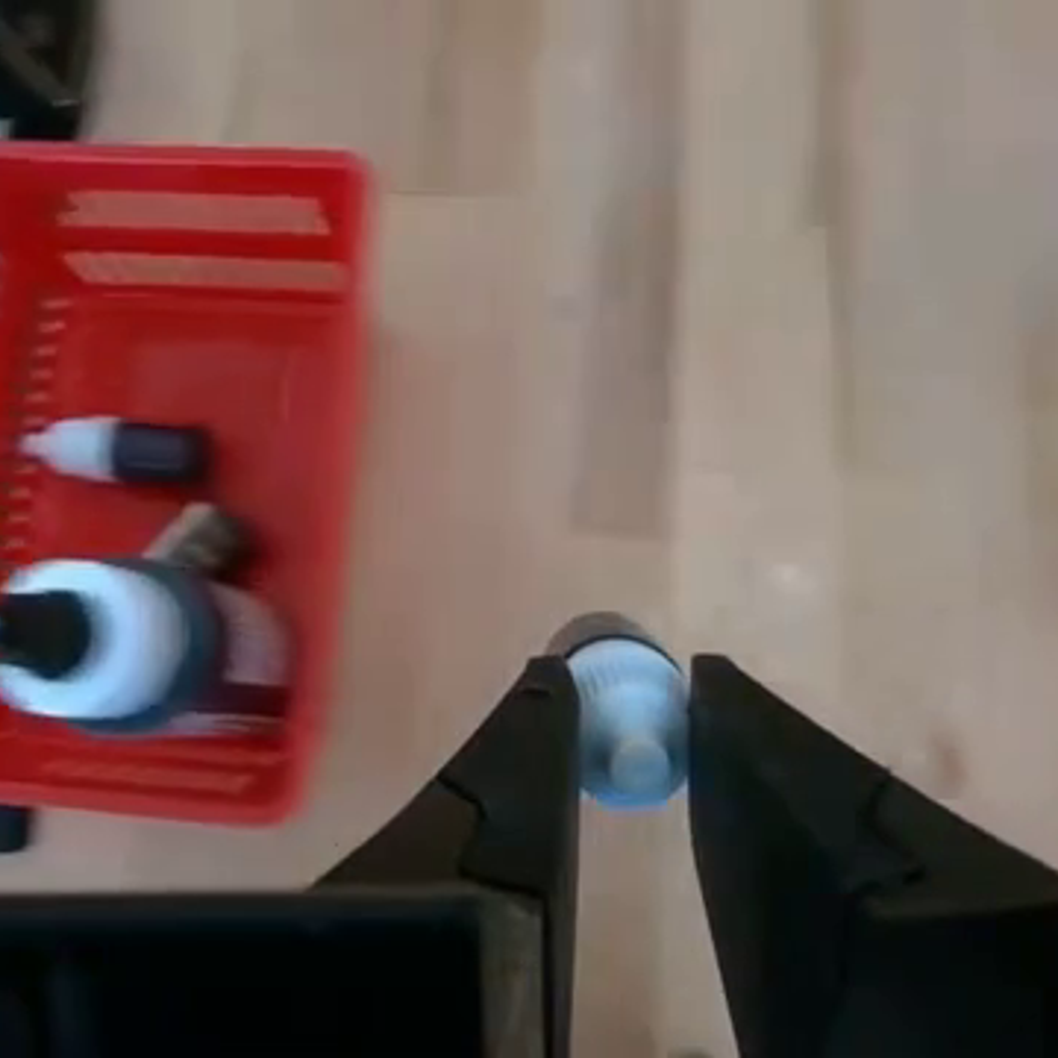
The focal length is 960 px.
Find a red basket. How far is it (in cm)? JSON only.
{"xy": [130, 283], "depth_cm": 27.1}
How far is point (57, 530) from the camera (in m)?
0.26
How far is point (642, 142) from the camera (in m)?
0.28
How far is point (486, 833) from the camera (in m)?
0.07
